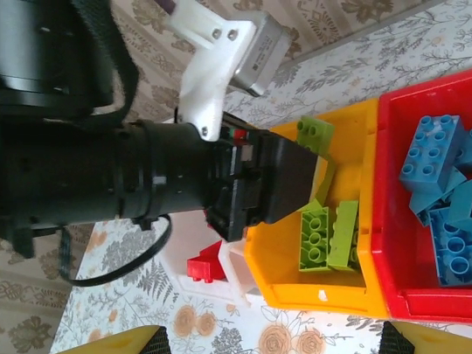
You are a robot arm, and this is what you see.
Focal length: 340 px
Operator: If the gripper sweeps from the far right of the camera view to the far left, does it pass the green lego near x=343, y=257 after or before passing its current position?
Robot: Before
Operator: Mirror this picture across its vertical midline: is the green lego near x=343, y=257 now left or right of centre?
Robot: Left
